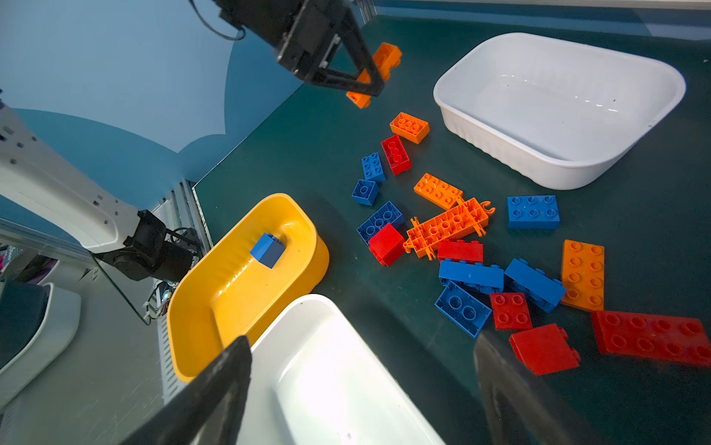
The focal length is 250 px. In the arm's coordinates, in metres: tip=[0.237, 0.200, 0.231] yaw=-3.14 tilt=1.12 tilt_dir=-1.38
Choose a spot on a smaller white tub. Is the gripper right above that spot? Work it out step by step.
Smaller white tub: pixel (554, 104)
Where the gripper would land: (431, 375)
Error right in the picture ≈ 0.232 m
Error up in the picture ≈ 0.306 m
Picture right, in the arm's axes = (cos(yaw), sin(yaw)) = (cos(-3.14), sin(-3.14)) = (-1.000, -0.002)
Picture up, in the arm's axes = (-sin(yaw), cos(yaw)) = (0.002, -1.000)
Move = error right · picture right + error up · picture up = 0.232 · (-1.000, -0.002) + 0.306 · (0.002, -1.000) = (-0.231, -0.306) m
Target = tip + move = (0.237, 0.200) + (-0.231, -0.306) = (0.006, -0.106) m
Length of the move = √((-0.231)² + (-0.306)²) = 0.383 m
Lined up (within 0.02 m)? 0.383 ≥ 0.02, so no
